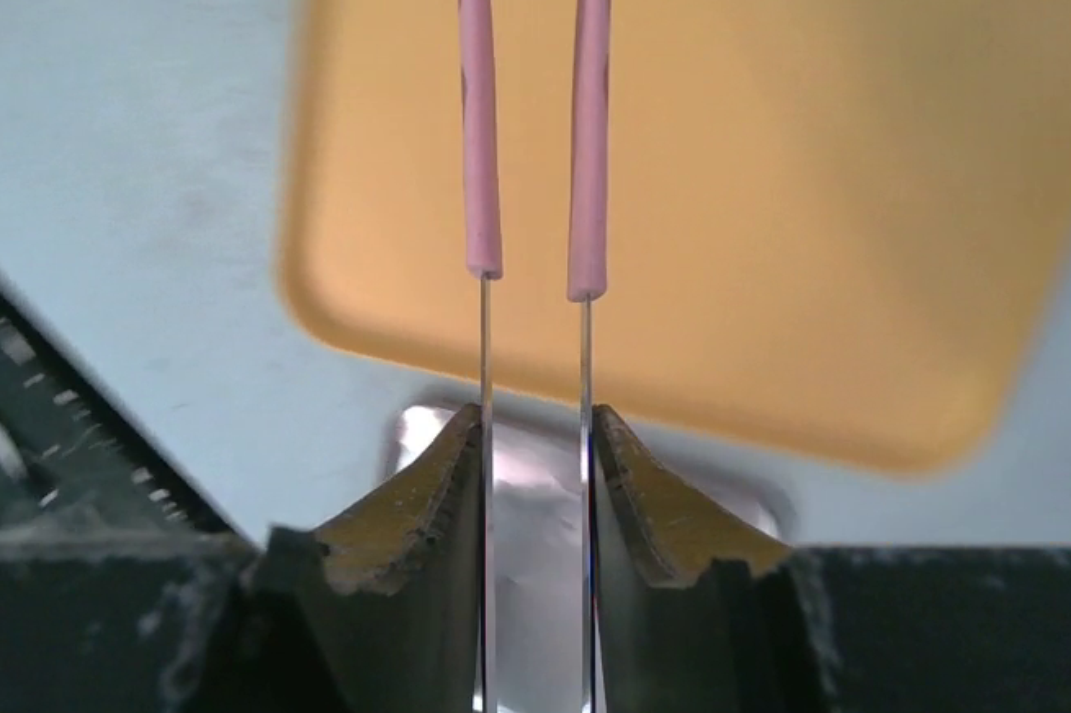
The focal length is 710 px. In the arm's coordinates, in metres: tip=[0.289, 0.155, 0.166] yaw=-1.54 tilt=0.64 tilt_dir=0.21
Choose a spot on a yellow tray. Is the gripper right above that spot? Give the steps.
Yellow tray: pixel (872, 90)
Where the gripper would land: (590, 281)
Error right in the image ≈ 0.107 m
Error up in the image ≈ 0.076 m
Image right, in the arm's axes = (cos(yaw), sin(yaw)) = (cos(-1.54), sin(-1.54)) = (0.031, -1.000)
Image up, in the arm's axes = (-sin(yaw), cos(yaw)) = (1.000, 0.031)
Move = error right · image right + error up · image up = 0.107 · (0.031, -1.000) + 0.076 · (1.000, 0.031) = (0.079, -0.105) m
New position = tip + move = (0.289, 0.155) + (0.079, -0.105) = (0.368, 0.050) m
Length of the move = √(0.079² + (-0.105)²) = 0.131 m
Lined up (within 0.02 m)? 0.131 ≥ 0.02, so no
